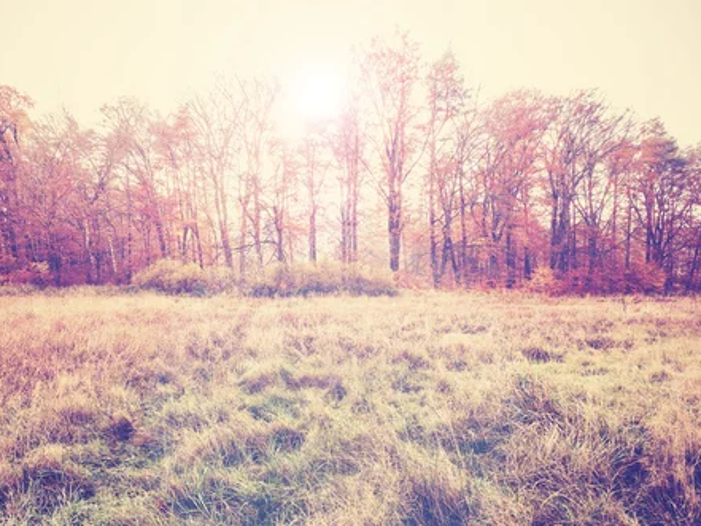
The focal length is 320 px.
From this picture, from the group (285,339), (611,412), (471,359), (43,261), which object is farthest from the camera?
(43,261)

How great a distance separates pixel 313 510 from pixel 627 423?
9.90ft

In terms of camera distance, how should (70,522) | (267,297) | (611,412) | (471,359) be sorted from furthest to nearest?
(267,297), (471,359), (611,412), (70,522)

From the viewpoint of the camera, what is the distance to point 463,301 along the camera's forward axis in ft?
40.8

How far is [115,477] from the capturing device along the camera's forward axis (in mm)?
2642

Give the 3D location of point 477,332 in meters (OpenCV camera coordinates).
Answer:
(2.68, 1.50, 7.20)

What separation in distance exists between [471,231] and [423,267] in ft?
27.2

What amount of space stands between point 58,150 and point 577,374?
28.8 meters

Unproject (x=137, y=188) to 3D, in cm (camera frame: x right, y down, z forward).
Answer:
(-1566, -546, 2260)

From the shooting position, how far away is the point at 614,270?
69.9ft

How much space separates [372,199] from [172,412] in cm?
2078

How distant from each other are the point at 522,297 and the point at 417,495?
13.4m

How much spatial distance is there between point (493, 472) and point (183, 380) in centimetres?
390

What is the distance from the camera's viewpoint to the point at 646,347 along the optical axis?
6.00 meters

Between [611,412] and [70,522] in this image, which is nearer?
[70,522]

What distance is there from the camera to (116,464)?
2.82 m

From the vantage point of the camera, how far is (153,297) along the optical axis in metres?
11.7

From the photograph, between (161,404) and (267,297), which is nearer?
(161,404)

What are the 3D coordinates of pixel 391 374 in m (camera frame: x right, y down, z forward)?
(0.57, 1.62, 4.80)

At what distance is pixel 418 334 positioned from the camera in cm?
682

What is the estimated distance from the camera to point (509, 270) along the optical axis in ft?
72.9

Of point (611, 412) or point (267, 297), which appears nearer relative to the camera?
point (611, 412)

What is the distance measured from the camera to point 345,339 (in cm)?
636
